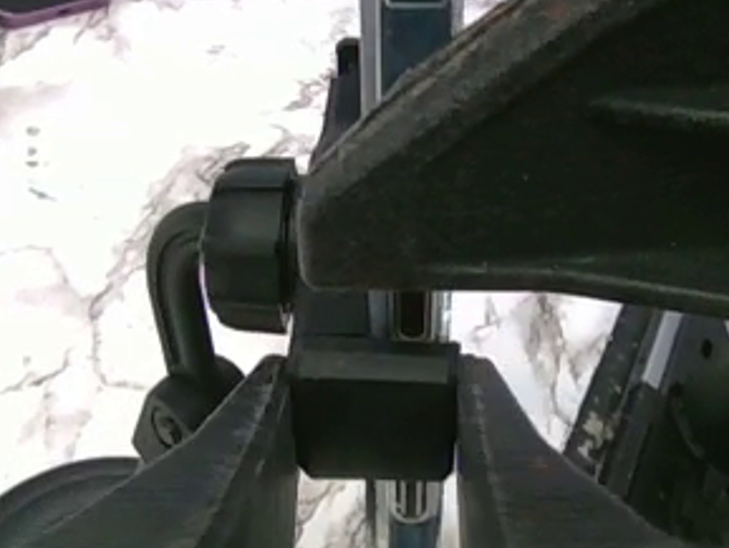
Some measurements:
The stand seen at (245, 243) lies at a distance from the surface at (228, 463) of about 1.7 in.
From the viewpoint of this photo, the stand seen at (245, 243) is 5.4 in away.
Measured from the camera, the surface at (228, 463) is 4.0 in away.
Looking at the surface at (180, 3) and the surface at (76, 369), the one further back is the surface at (180, 3).
Of the surface at (460, 228) and the surface at (137, 231), the shallower in depth is the surface at (460, 228).
The distance from the camera to the surface at (619, 99) is 3.8 in.
